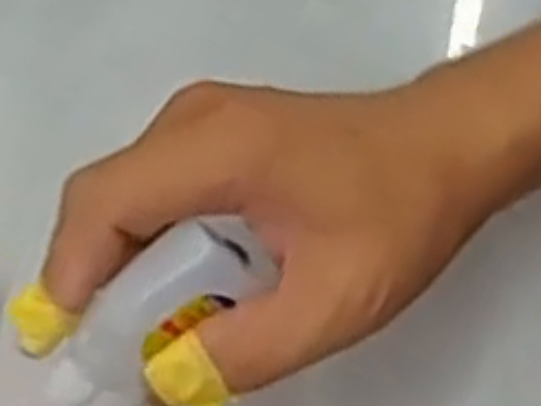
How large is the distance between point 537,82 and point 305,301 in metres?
0.104

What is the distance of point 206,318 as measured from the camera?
1.211 feet

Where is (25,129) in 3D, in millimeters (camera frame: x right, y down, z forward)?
(-96, -29, 530)

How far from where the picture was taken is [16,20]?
0.539 m

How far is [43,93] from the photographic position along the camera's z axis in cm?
53.3

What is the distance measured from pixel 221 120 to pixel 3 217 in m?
0.180

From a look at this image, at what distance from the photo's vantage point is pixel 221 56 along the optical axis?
1.745 ft

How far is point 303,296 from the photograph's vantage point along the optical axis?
0.366 metres

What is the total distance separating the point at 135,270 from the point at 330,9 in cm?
20.1

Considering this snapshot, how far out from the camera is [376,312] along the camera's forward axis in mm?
368

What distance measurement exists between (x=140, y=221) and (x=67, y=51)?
19.5 centimetres

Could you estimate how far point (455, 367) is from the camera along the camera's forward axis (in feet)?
1.517

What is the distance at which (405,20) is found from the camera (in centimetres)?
52.8

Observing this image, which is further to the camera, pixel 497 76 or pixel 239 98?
pixel 497 76

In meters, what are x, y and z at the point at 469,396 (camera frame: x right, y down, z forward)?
(0.069, 0.067, 0.461)

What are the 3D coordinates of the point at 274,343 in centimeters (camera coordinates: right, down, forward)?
(0.1, 3.8, 36.7)

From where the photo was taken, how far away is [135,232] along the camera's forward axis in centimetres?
35.9

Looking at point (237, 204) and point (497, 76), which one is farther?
point (497, 76)

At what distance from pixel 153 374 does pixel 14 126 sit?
193mm

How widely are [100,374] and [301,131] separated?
0.287 feet
